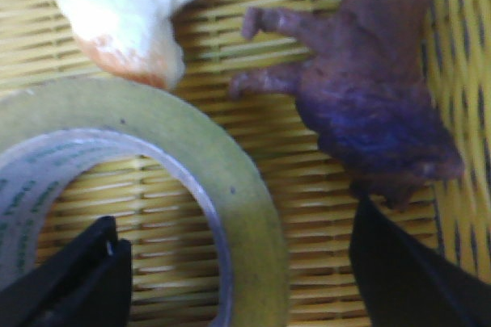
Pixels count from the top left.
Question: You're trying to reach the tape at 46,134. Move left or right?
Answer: left

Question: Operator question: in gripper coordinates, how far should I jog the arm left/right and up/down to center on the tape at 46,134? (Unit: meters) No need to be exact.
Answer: 0.05 meters to the left and 0.03 meters up

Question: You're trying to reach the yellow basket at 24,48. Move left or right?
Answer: left

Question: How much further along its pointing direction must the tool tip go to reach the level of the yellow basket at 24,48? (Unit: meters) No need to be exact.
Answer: 0.07 meters

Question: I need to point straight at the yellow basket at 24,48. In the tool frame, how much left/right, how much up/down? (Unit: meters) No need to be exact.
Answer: 0.09 meters to the left and 0.05 meters up

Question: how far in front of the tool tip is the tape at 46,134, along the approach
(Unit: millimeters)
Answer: 7 millimeters

